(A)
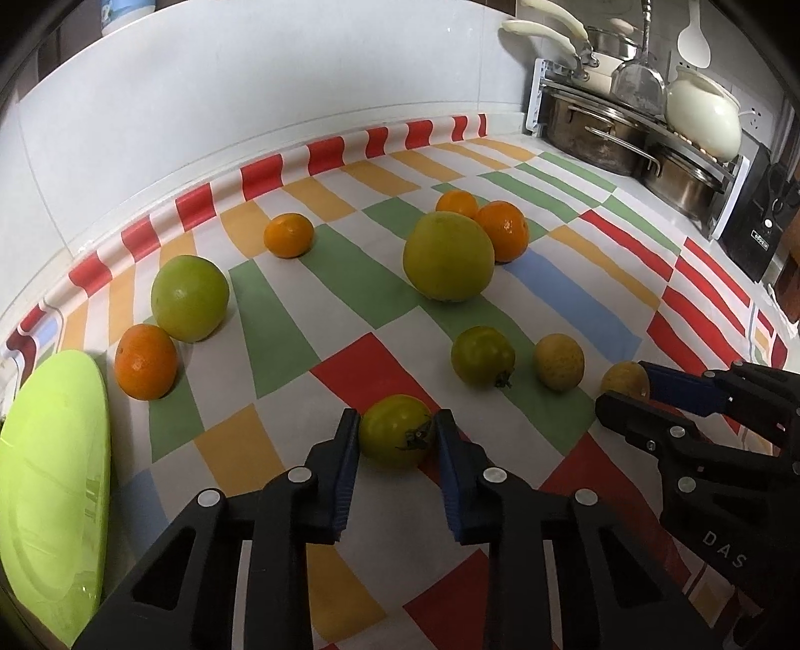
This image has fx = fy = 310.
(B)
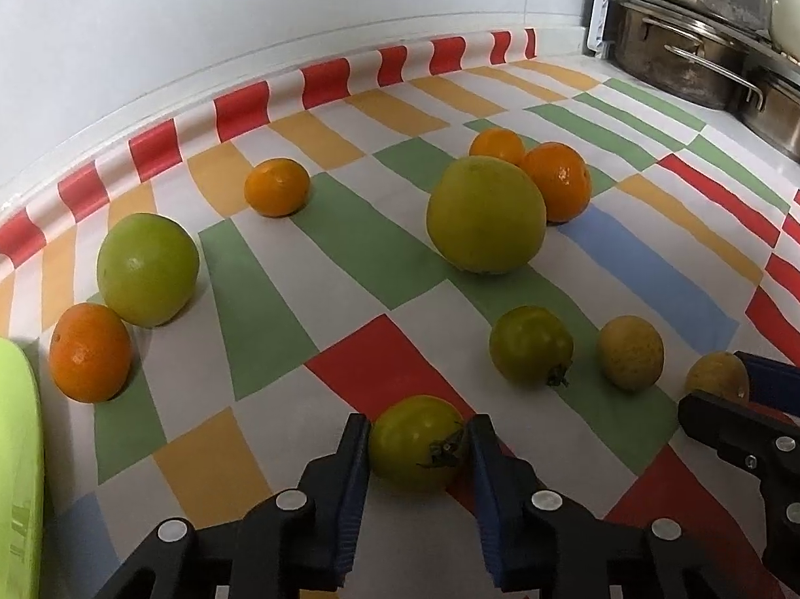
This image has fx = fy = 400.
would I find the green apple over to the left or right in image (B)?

left

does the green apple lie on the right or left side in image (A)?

left

